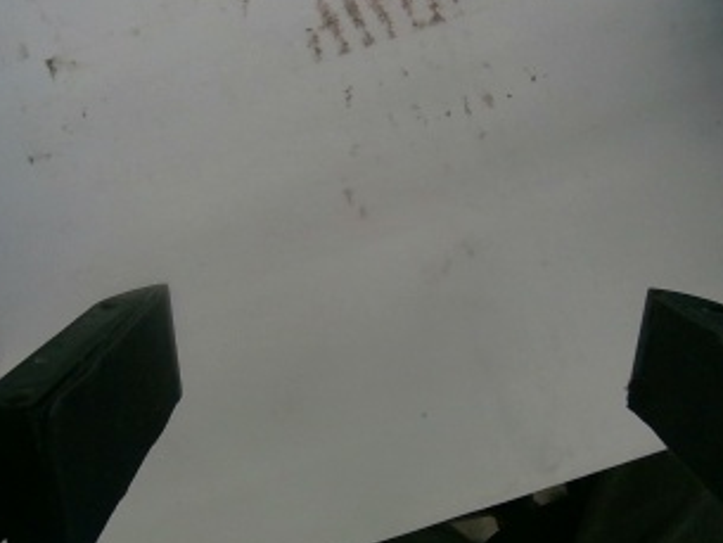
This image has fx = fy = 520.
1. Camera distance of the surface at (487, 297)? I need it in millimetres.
About 241 millimetres.
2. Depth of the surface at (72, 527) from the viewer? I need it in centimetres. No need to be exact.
6 centimetres, roughly.
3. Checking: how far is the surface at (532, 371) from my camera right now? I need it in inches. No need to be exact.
Estimated at 10 inches.
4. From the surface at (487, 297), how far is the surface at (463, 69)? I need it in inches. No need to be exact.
Just about 4 inches.
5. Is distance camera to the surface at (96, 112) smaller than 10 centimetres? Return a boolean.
False
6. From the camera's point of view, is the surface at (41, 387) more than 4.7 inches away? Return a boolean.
False
